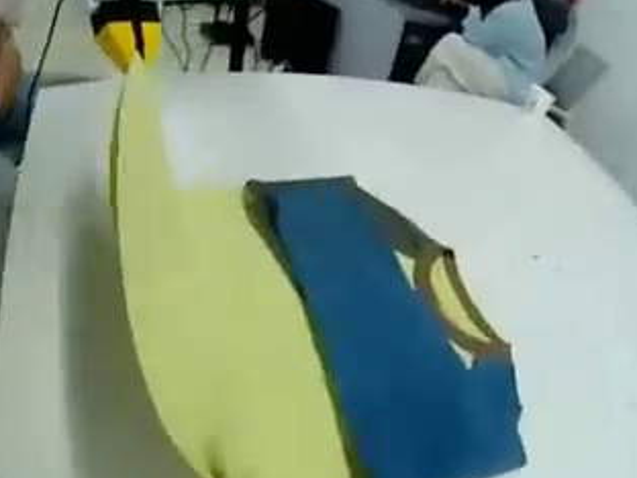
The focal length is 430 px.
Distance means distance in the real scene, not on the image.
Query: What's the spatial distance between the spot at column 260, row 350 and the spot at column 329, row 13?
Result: About 260.9 centimetres.
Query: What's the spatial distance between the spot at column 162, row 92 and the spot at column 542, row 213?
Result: About 59.9 centimetres.
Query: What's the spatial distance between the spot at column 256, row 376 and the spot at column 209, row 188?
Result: About 22.0 centimetres.
